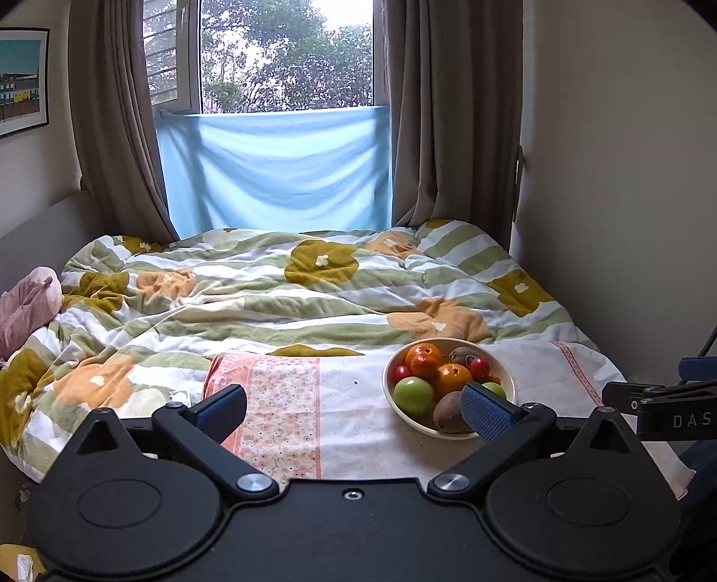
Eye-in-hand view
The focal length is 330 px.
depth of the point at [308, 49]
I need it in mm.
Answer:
1206 millimeters
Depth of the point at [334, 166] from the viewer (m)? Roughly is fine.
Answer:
1.52 meters
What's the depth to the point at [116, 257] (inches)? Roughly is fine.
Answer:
43 inches
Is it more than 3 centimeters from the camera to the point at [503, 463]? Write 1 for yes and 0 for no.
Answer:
1
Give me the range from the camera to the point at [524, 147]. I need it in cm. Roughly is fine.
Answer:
127 centimeters
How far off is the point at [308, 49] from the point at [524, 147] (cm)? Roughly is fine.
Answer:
111 centimeters
